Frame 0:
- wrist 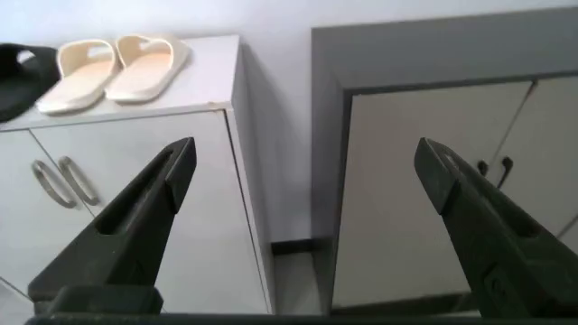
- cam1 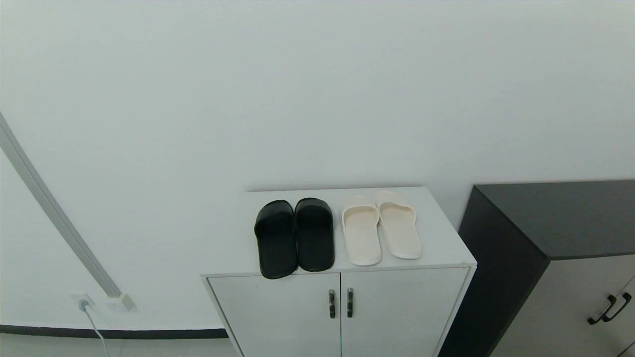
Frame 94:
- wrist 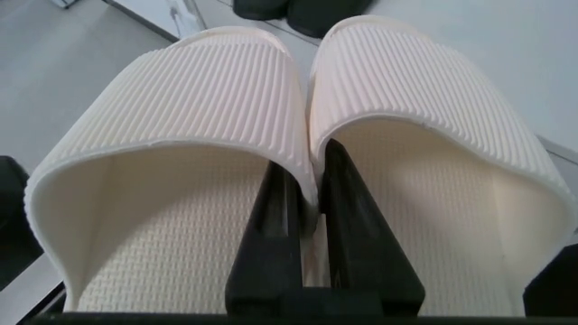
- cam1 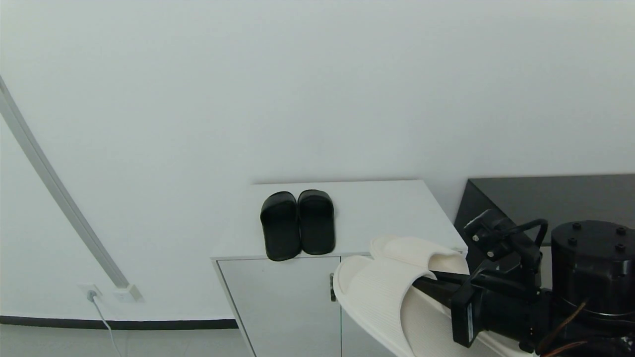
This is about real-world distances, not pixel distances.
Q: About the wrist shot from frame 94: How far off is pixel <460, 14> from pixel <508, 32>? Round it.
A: 5 cm
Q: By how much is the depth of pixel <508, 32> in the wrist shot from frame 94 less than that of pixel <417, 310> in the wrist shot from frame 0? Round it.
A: 47 cm
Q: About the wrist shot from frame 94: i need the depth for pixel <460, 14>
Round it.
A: 33 cm
